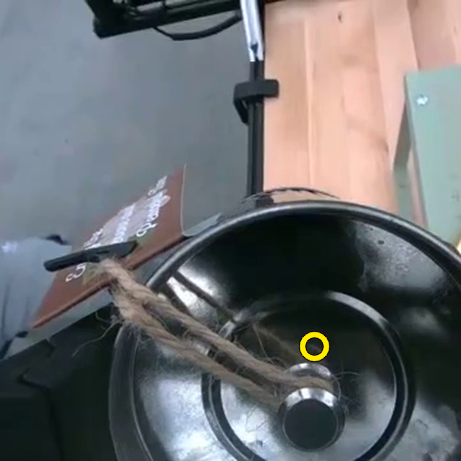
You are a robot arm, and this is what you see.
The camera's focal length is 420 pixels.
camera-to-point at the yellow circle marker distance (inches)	3
